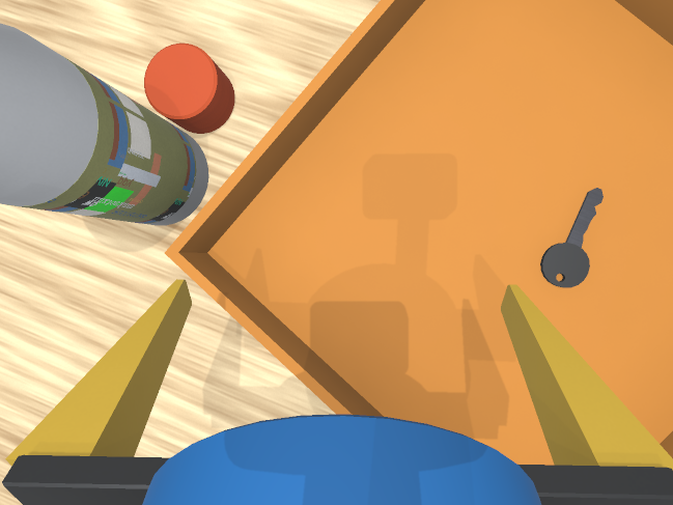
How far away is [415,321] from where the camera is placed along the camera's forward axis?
0.686 ft

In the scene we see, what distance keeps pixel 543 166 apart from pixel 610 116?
0.038m

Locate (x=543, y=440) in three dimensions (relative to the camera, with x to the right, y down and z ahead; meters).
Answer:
(0.099, 0.089, 0.202)

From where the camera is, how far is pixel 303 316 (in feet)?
0.707

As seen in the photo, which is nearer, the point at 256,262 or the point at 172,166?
the point at 172,166

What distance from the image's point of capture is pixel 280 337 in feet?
0.642

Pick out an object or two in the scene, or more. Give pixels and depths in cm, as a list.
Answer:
- cylinder [189,88]: 20.0 cm
- tray [474,202]: 20.7 cm
- key [571,250]: 19.8 cm
- bottle [72,138]: 12.9 cm

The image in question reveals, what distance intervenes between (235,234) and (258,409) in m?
0.090

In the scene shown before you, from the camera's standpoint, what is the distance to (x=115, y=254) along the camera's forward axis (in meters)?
0.231

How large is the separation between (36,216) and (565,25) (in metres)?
0.288

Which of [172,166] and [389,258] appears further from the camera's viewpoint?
[389,258]

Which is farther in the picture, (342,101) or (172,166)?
(342,101)

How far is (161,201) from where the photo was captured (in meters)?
0.192

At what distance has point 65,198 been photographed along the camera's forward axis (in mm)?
144

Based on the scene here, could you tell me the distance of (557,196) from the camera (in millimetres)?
202

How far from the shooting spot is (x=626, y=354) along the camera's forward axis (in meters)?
0.198

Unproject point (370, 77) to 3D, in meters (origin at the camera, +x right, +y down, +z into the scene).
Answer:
(0.017, -0.087, 0.213)

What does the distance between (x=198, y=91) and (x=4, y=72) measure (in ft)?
0.306
